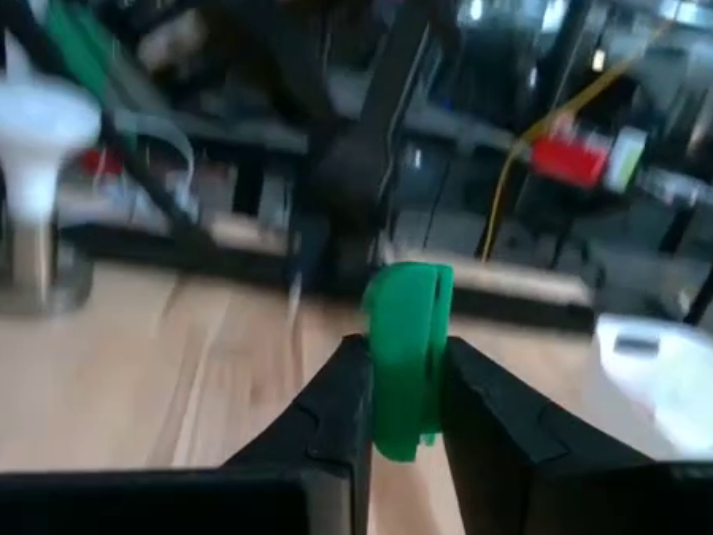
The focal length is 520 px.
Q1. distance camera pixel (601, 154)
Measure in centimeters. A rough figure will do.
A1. Close to 226 centimeters.

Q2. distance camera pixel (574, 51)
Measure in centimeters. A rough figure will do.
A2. Close to 309 centimeters.

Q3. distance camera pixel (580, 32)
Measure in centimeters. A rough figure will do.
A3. Close to 306 centimeters.

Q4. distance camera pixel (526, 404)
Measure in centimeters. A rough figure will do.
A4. Close to 7 centimeters.

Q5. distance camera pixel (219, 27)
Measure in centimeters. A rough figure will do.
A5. Close to 20 centimeters.

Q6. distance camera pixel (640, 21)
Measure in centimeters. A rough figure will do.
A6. Close to 305 centimeters.

